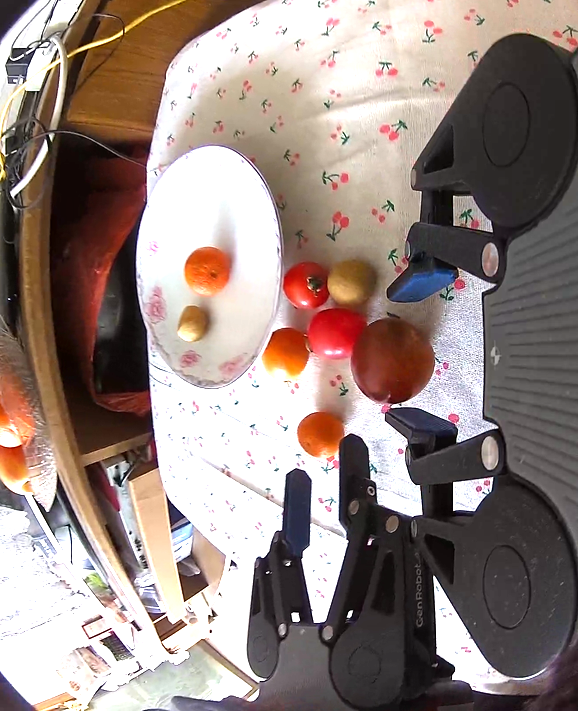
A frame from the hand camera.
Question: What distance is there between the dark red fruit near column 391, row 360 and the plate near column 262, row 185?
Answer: around 12.2 centimeters

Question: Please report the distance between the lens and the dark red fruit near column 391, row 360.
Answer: around 12.9 centimeters

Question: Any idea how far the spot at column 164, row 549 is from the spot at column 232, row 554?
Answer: around 25.6 centimeters

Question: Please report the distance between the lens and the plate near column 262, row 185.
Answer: around 17.1 centimeters

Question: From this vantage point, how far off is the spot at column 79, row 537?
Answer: around 48.6 centimeters

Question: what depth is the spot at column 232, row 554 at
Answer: around 32.9 centimeters

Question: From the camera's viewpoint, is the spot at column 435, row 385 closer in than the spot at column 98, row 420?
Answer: yep

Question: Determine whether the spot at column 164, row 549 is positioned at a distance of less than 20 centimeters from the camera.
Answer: nope

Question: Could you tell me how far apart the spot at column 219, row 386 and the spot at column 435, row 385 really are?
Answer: around 14.5 centimeters

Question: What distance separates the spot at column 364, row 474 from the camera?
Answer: around 16.4 centimeters

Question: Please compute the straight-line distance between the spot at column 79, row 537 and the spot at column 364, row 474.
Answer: around 69.7 centimeters

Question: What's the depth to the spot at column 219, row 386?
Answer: around 22.8 centimeters

